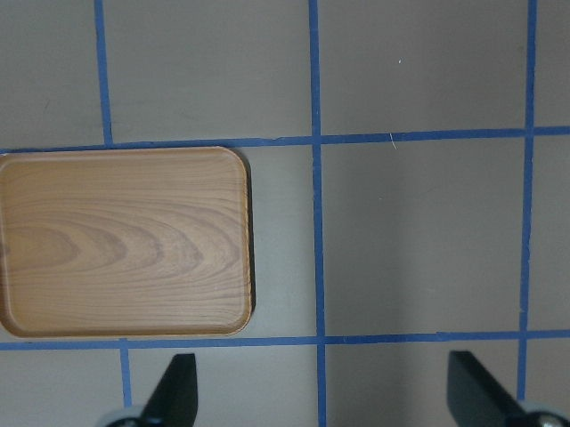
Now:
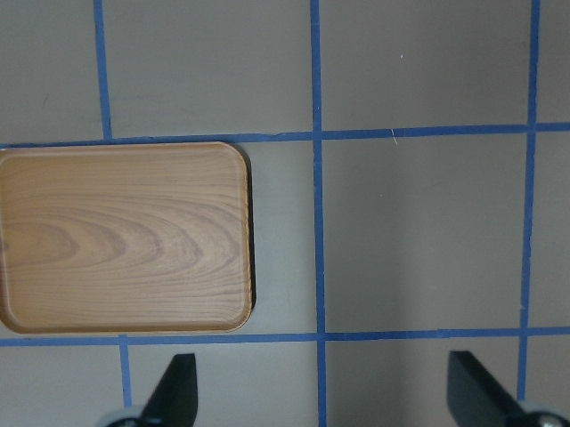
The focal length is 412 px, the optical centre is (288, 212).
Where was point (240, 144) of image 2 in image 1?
[240, 149]
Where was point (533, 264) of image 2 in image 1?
[531, 267]
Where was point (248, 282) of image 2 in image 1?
[247, 285]
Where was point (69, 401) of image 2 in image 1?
[70, 405]
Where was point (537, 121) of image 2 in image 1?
[534, 125]
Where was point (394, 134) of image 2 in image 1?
[392, 139]
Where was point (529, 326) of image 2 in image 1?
[528, 328]
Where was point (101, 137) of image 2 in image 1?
[102, 142]
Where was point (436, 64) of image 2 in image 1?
[434, 69]
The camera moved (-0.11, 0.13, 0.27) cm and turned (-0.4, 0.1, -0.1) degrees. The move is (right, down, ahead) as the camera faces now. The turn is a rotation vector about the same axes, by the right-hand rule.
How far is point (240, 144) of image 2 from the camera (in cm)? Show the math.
Same point in image 1: (240, 149)
Lens distortion: small
Corrected for the turn = (240, 149) rotated by (0.4, -0.1, 0.1) degrees = (239, 146)
Parallax in y = 146 - 144 = 2 px, too small to triangulate
Depth ≈ 47.9 cm
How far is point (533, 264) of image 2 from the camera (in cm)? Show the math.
Same point in image 1: (531, 267)
Lens distortion: small
Corrected for the turn = (531, 267) rotated by (0.4, -0.1, 0.1) degrees = (530, 264)
Parallax in x = 530 - 533 = -3 px, too small to triangulate
Depth ≈ 48.5 cm
